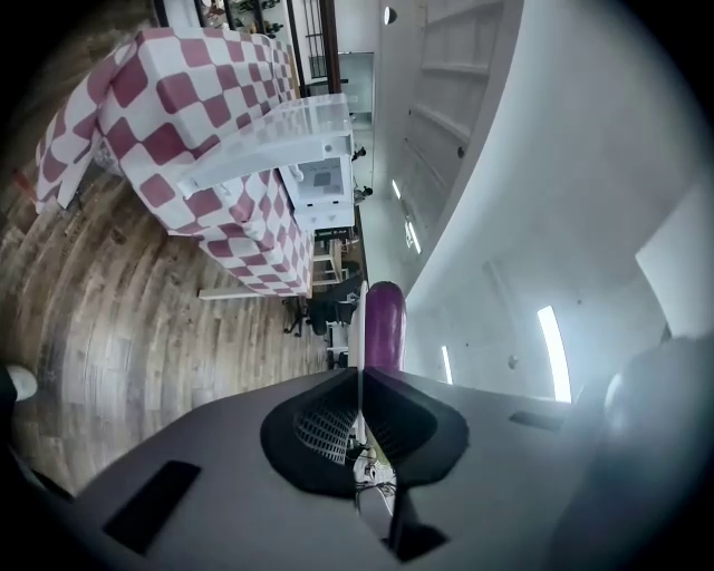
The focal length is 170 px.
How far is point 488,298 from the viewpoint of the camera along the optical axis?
279.1cm

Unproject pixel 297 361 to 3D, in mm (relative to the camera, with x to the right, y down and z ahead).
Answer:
(-919, 1175, 2357)

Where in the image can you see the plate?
[358, 336]

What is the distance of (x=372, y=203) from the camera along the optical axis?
558.6 cm

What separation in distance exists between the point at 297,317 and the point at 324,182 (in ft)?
6.52

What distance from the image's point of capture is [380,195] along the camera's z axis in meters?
5.60

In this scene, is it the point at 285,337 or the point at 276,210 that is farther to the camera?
the point at 285,337

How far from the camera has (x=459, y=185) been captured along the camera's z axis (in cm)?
149.0

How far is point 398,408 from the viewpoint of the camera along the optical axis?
69 millimetres

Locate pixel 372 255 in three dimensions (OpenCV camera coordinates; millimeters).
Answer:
(479, -973, 5576)

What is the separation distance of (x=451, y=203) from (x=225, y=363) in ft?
8.77

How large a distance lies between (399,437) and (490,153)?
1.98 m

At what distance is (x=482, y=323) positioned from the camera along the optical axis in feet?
9.72

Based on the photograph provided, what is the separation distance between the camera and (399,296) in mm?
156

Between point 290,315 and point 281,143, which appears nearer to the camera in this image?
point 281,143

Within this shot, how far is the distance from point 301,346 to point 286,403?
289.8cm

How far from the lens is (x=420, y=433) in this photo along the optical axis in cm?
5.5

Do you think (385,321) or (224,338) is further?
(224,338)

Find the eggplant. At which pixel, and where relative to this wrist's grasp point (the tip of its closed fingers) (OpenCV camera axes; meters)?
(384,326), offset (0.016, -0.017, 0.036)
